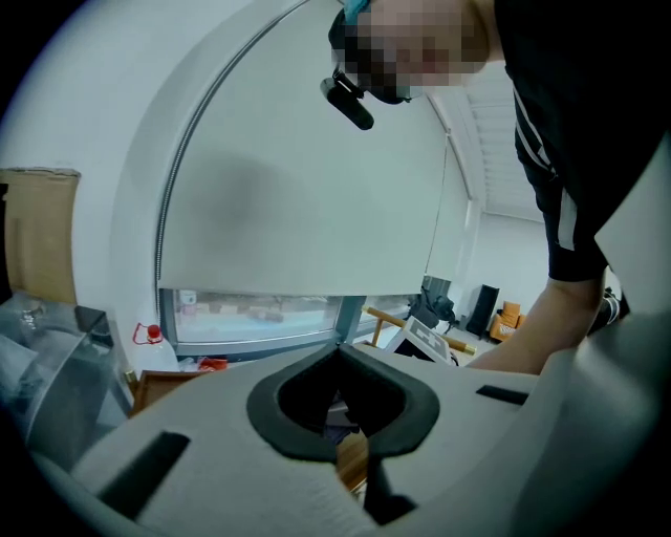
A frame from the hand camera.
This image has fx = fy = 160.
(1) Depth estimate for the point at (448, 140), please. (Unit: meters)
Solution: 1.409
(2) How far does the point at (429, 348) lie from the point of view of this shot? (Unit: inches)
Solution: 5.5
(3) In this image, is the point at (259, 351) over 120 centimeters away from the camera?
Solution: No
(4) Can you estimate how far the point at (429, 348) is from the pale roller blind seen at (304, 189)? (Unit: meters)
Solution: 0.567
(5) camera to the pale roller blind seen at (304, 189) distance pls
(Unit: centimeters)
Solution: 52.2
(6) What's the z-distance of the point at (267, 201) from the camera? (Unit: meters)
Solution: 0.457
